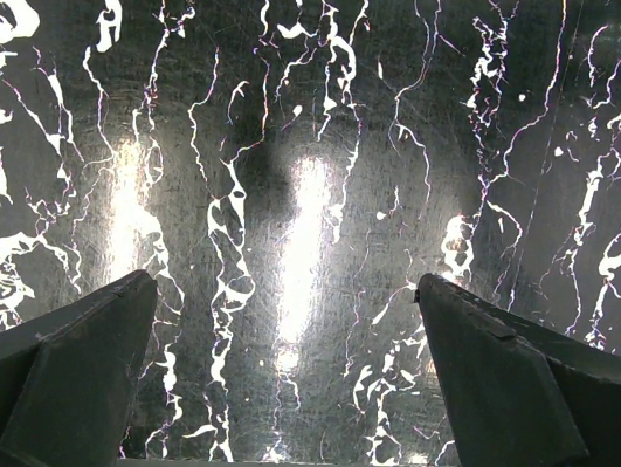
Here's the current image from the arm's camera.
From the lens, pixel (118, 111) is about 271 mm away.
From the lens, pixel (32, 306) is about 289 mm away.
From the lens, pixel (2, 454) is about 69 mm away.
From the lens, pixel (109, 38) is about 262 mm away.
